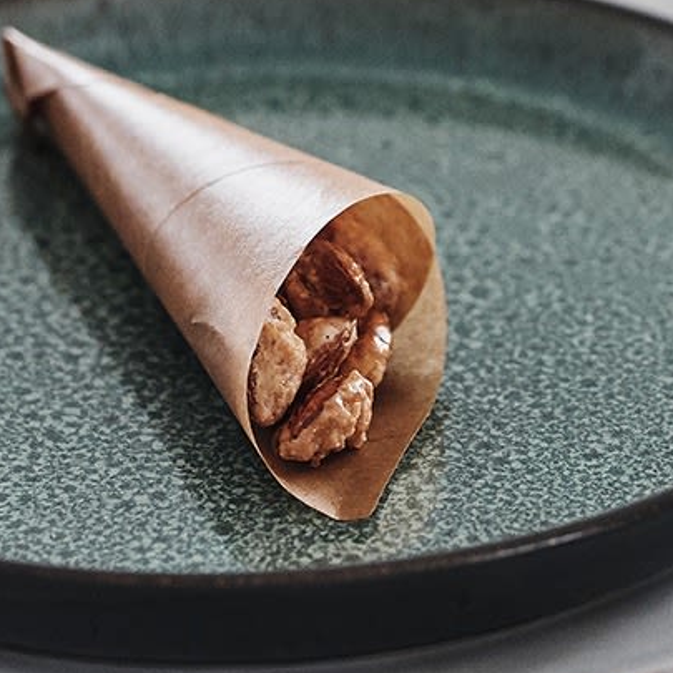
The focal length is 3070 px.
Find out if the waxed paper wrapper at (238, 243) is farther than 500mm from the camera
True or false?

True.

Pick the nearer of the spot at pixel (17, 289) and the spot at pixel (148, 532).

spot at pixel (148, 532)

Work out how far the roasted nut at (276, 368) is from the camera's viewpoint. [millimetres] Just the number.

592

Give the depth of the spot at pixel (34, 660) relative to the camera. [millimetres] Just the number.

536

From the camera, how far is the spot at pixel (78, 447), in millimetres? Just the number.

591

